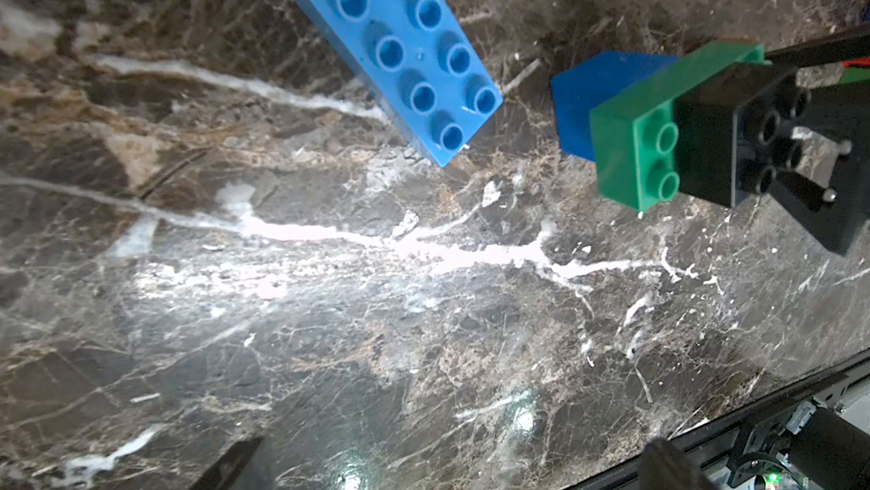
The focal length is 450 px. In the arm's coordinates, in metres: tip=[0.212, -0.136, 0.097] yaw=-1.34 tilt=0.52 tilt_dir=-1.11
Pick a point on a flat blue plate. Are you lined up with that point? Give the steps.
Flat blue plate: pixel (403, 39)
Where the gripper would land: (333, 276)
Gap right in the image ≈ 0.022 m
Gap up in the image ≈ 0.078 m
Image right, in the arm's axes = (cos(yaw), sin(yaw)) = (cos(-1.34), sin(-1.34)) = (0.229, -0.973)
Image up, in the arm's axes = (-sin(yaw), cos(yaw)) = (0.973, 0.229)
Move = gap right · image right + gap up · image up = 0.022 · (0.229, -0.973) + 0.078 · (0.973, 0.229) = (0.081, -0.004) m
Target = tip + move = (0.212, -0.136) + (0.081, -0.004) = (0.293, -0.140) m
Distance to move = √(0.081² + (-0.004)²) = 0.081 m
Lined up (within 0.02 m)? 0.081 ≥ 0.02, so no
